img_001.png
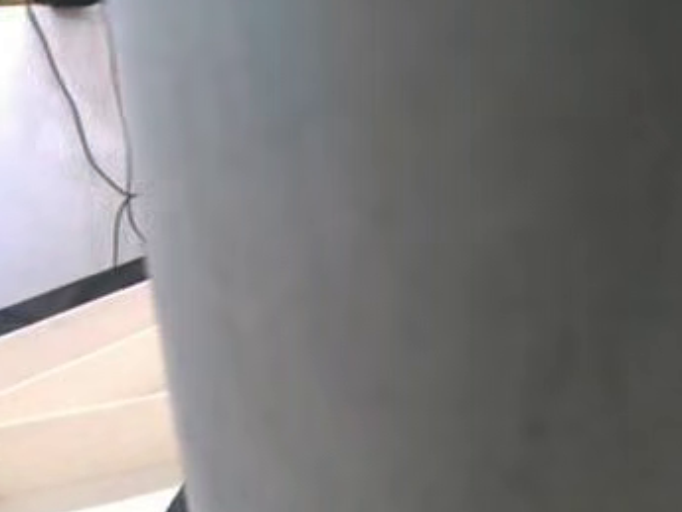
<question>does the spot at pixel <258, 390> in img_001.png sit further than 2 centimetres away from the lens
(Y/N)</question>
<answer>Y</answer>
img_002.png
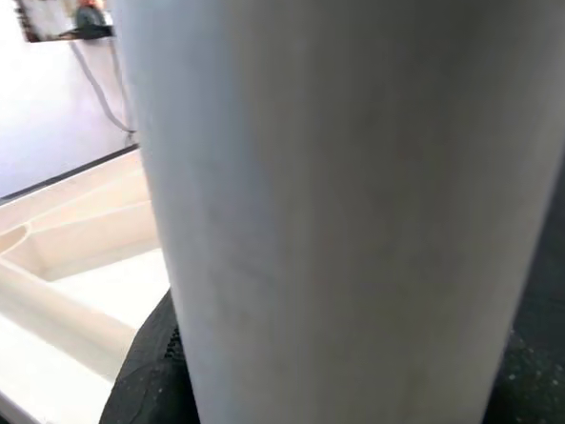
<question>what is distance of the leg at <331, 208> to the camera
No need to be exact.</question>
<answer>5 centimetres</answer>
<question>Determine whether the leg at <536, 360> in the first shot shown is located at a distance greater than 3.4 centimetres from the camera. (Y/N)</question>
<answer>Y</answer>
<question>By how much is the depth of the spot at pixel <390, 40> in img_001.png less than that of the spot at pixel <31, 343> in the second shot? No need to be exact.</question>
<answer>13 centimetres</answer>
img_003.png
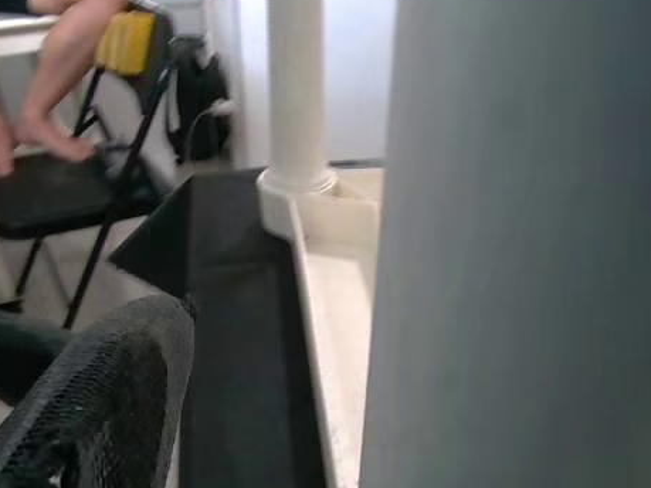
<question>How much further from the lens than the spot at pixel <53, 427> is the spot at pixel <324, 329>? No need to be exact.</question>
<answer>23 centimetres</answer>
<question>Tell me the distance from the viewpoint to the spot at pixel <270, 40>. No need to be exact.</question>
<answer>41 centimetres</answer>
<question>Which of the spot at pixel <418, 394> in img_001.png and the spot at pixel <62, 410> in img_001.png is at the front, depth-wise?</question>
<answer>the spot at pixel <418, 394> in img_001.png</answer>
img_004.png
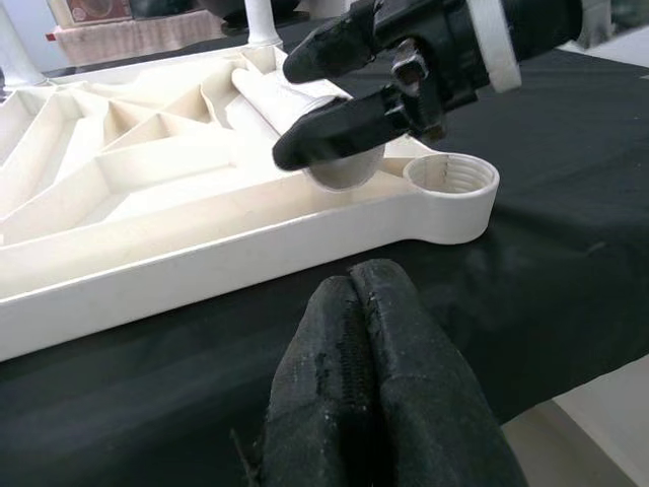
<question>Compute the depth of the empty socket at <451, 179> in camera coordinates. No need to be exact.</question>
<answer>24 centimetres</answer>
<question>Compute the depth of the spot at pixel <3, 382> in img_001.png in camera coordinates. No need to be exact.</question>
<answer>36 centimetres</answer>
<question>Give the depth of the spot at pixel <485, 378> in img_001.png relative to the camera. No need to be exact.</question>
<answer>5 centimetres</answer>
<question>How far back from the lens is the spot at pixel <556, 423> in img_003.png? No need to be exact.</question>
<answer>9 centimetres</answer>
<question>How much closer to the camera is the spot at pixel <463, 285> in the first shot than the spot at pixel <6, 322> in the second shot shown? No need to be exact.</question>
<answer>14 centimetres</answer>
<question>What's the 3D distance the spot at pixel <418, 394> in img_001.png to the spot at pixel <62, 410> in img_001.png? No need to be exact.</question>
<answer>34 centimetres</answer>
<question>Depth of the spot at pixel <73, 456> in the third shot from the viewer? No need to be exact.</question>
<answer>6 centimetres</answer>
